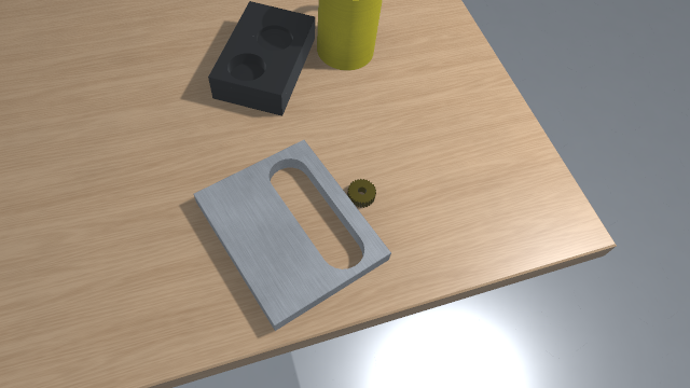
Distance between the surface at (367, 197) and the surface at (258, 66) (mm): 207 millimeters
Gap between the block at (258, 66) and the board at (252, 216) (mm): 51 millimeters
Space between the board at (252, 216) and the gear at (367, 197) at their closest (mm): 4 millimeters
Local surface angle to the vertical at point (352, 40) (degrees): 0°
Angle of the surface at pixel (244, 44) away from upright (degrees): 90°
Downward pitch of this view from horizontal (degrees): 59°
